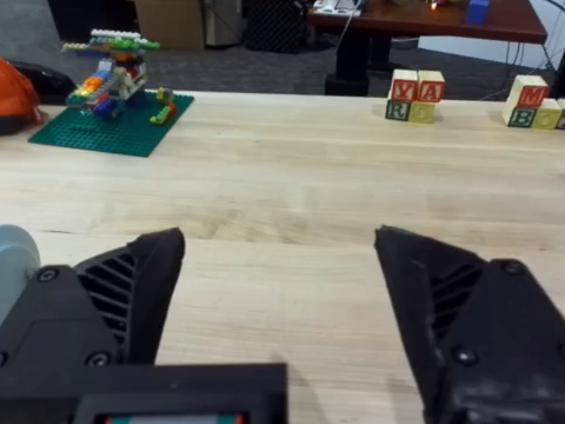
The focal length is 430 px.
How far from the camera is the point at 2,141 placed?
0.534 meters

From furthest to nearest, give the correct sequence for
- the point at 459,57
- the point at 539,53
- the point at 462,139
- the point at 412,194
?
the point at 459,57, the point at 539,53, the point at 462,139, the point at 412,194

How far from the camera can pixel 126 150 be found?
51.6cm

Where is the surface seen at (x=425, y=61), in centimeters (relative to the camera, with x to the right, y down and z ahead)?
(88.5, -93.2, 266.6)

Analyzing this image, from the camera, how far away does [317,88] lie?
2554mm

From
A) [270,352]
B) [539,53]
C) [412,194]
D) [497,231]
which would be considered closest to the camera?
[270,352]

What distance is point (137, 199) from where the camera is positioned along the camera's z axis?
0.449 metres

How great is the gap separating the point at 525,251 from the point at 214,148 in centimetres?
34.9

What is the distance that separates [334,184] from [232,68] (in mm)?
2504

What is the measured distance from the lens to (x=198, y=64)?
111.95 inches

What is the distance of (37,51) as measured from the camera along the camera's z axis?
2978 millimetres

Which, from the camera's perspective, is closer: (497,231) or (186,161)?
(497,231)

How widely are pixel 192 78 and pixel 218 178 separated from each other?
2375mm

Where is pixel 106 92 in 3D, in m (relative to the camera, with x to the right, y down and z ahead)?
(-0.216, -0.147, 0.524)

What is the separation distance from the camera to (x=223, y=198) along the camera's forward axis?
0.452 meters

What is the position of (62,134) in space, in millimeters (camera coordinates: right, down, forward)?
(-279, -98, 542)

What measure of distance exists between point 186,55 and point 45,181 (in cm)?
272.2

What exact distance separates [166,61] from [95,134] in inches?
100.24

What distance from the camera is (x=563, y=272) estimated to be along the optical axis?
378 mm

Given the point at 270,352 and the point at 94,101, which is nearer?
the point at 270,352

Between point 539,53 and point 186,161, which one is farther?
point 539,53

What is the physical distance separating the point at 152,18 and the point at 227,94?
2.692 metres

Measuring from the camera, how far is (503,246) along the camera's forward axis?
401 mm
